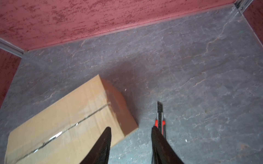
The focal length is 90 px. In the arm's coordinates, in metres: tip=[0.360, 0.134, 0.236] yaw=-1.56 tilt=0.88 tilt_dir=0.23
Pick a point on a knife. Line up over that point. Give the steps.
Knife: pixel (159, 117)
Going straight down, the gripper lands at: (146, 123)
Offset right in the image ≈ 0.041 m
Offset up in the image ≈ 0.016 m
Image right, in the arm's axes = (cos(yaw), sin(yaw)) = (cos(-1.56), sin(-1.56)) = (0.011, -1.000)
Image up, in the arm's axes = (-sin(yaw), cos(yaw)) = (1.000, 0.011)
Move = offset right × image right + offset up × image up = 0.041 × (0.011, -1.000) + 0.016 × (1.000, 0.011) = (0.016, -0.041) m
New position = tip + move = (0.360, 0.134) + (0.016, -0.041) = (0.376, 0.093) m
Length of the move = √(0.016² + (-0.041)²) = 0.044 m
Lined up before the move (within 0.02 m)? 0.044 ≥ 0.02, so no
